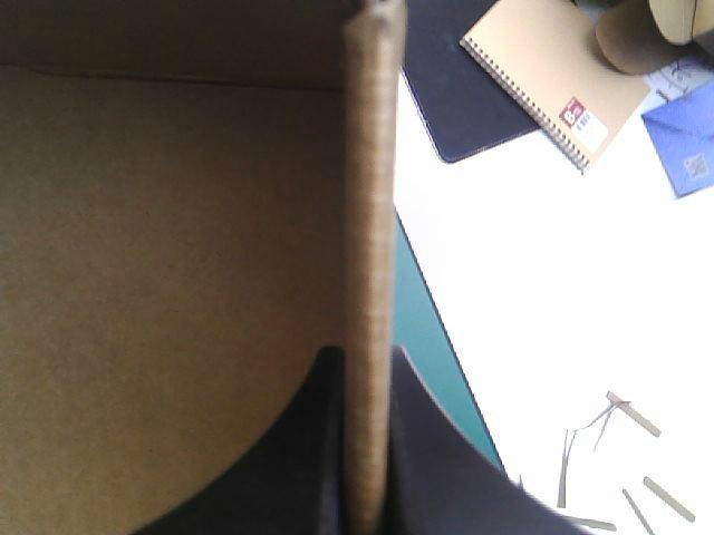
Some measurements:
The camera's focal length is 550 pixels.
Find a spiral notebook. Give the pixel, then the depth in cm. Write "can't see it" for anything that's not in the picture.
(541, 73), 44.4 cm
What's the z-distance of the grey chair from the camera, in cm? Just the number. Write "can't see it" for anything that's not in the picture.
can't see it
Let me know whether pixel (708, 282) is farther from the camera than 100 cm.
No.
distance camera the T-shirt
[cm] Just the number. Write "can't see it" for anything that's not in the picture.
can't see it
